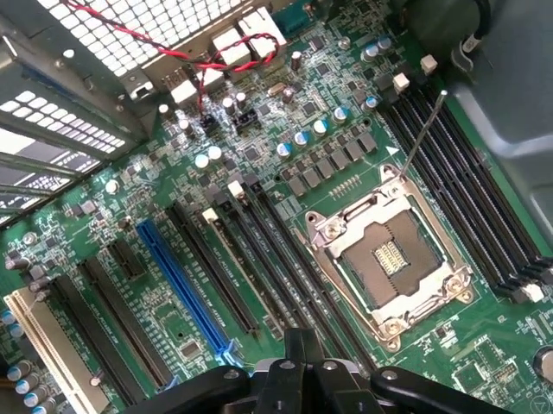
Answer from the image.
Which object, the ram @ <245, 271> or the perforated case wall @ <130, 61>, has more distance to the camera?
The ram.

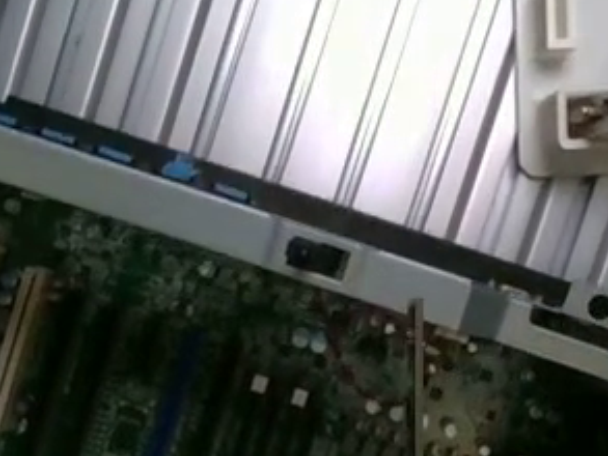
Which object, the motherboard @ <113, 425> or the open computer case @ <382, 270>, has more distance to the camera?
The motherboard.

